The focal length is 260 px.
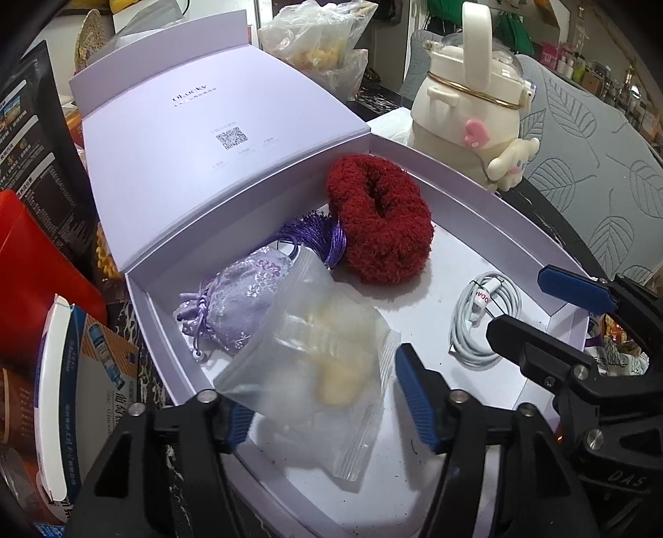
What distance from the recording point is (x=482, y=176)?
15.3cm

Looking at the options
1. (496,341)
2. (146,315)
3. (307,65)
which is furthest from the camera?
(307,65)

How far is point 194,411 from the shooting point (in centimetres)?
6.7

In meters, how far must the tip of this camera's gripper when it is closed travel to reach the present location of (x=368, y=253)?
0.056

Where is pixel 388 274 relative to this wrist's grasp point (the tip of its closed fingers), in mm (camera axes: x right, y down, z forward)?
(33, -38, 13)

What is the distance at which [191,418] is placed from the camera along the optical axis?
64 millimetres

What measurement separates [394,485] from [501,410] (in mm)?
77

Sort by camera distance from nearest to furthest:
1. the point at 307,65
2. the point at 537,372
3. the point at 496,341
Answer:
the point at 537,372
the point at 496,341
the point at 307,65

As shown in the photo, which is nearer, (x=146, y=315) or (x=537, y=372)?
(x=537, y=372)

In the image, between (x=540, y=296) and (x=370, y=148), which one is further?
(x=370, y=148)

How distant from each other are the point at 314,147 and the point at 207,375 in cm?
17.2

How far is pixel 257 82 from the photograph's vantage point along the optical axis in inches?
6.94

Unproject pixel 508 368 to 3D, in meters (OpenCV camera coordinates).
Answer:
(0.119, 0.059, 0.132)

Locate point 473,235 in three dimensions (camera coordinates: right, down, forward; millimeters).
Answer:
(115, -36, 179)

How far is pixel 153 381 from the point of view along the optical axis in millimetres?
134

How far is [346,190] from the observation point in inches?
6.03

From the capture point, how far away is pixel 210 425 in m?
0.066

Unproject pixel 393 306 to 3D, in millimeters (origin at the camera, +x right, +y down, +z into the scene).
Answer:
(41, 17, 161)

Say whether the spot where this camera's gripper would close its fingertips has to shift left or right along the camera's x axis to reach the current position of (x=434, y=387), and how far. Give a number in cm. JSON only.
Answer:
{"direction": "right", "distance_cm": 3.9}

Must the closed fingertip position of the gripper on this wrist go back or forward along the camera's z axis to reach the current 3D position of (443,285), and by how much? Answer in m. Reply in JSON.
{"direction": "forward", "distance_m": 0.039}

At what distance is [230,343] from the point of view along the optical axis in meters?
0.122

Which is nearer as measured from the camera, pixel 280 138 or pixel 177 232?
pixel 177 232

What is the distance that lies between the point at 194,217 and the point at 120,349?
104mm

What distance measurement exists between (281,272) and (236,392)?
0.242 ft

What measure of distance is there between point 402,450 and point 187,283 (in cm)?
16.8

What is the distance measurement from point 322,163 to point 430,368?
16.1 cm

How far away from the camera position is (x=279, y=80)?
7.23 inches
